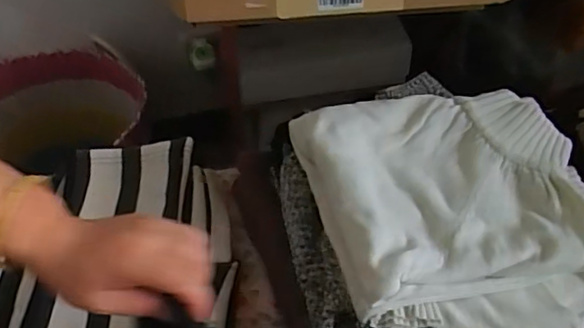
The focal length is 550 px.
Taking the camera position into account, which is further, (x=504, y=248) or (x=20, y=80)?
(x=20, y=80)

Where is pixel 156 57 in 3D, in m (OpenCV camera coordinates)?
(-0.280, -0.219, 1.131)

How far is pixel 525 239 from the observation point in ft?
1.552

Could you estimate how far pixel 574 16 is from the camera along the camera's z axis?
88.8 centimetres

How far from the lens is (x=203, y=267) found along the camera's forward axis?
1.209 ft

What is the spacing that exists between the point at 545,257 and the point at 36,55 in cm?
99.6

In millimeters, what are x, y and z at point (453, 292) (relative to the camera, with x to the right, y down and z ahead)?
(131, 104, 450)

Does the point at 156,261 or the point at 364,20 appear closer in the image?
the point at 156,261

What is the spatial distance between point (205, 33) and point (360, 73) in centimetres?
31.5

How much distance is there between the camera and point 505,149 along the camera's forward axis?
1.695 feet

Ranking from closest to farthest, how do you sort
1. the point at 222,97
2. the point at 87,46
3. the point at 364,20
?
the point at 364,20, the point at 87,46, the point at 222,97

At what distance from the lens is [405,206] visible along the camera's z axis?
1.652ft

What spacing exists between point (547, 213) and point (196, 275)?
32.3 centimetres

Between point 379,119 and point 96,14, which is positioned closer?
point 379,119

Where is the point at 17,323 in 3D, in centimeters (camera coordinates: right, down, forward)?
(-27.0, 15.7, 53.3)

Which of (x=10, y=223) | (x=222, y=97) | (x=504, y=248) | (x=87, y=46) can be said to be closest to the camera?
(x=10, y=223)

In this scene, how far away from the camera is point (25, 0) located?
99.6cm

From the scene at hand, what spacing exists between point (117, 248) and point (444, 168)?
1.019 feet

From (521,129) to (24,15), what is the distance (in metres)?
0.906

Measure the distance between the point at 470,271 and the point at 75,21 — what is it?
0.883 meters

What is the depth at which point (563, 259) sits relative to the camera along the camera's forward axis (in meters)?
0.448

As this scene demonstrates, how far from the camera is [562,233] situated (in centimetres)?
46.7

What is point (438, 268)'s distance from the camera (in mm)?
448
